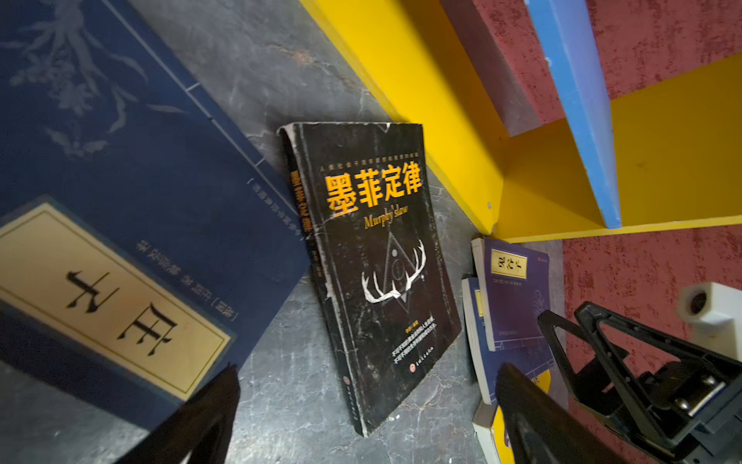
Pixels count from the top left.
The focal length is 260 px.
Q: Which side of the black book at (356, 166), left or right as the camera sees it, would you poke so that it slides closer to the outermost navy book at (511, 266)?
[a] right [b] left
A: b
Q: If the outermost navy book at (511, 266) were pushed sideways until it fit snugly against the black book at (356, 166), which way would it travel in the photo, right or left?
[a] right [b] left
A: b
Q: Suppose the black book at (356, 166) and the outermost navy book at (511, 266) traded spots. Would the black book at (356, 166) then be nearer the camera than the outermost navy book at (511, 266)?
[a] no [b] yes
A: a
